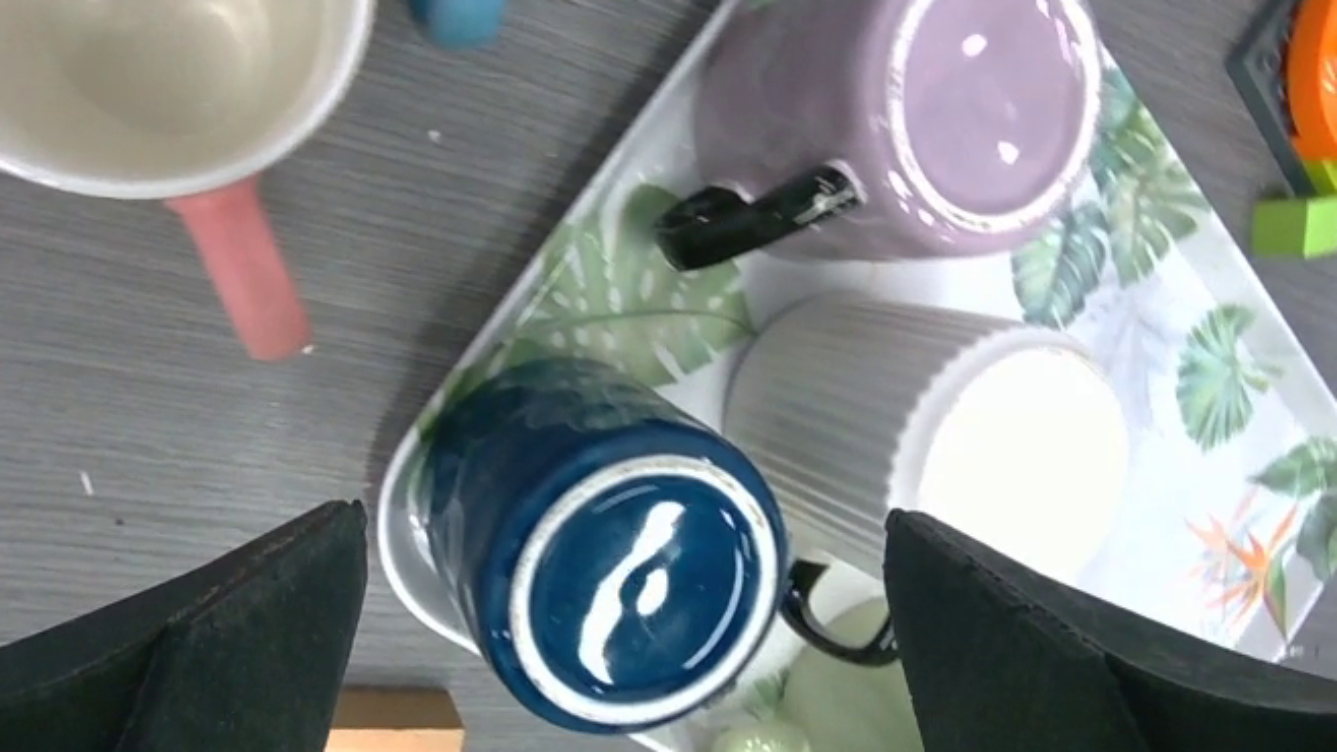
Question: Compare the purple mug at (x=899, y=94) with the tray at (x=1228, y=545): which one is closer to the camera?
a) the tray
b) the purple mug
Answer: b) the purple mug

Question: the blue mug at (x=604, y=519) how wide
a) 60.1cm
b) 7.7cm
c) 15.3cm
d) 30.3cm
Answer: b) 7.7cm

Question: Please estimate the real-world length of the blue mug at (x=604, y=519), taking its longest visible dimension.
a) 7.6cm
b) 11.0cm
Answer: b) 11.0cm

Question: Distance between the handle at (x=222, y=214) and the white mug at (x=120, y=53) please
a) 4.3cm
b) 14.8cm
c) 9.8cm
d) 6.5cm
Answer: c) 9.8cm

